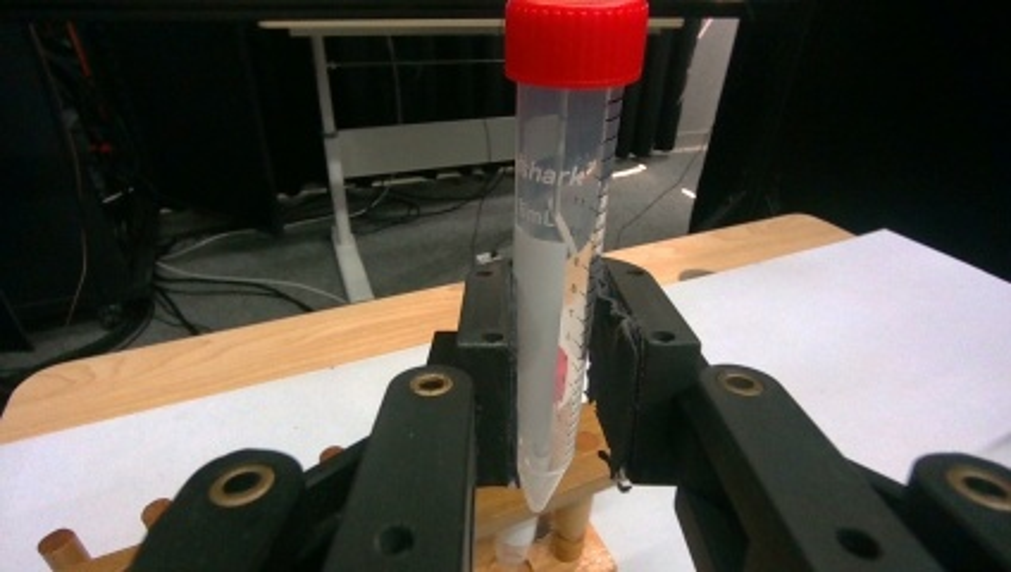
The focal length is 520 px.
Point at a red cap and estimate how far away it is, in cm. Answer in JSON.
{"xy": [573, 39], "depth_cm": 6.2}
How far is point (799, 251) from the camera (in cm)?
56.4
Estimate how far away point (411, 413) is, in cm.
6.4
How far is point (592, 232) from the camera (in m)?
0.077
